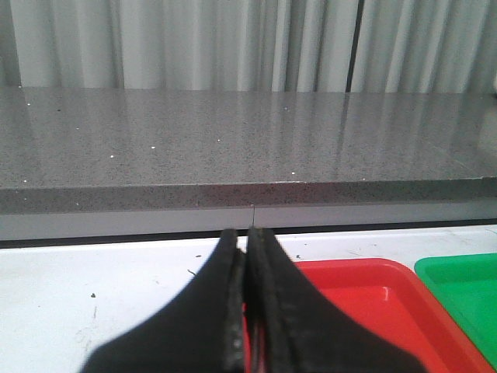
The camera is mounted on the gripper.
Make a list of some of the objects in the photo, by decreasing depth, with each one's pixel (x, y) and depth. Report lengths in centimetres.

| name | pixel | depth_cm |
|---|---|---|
| green plastic tray | [466, 286] | 51.6 |
| red plastic tray | [384, 296] | 49.2 |

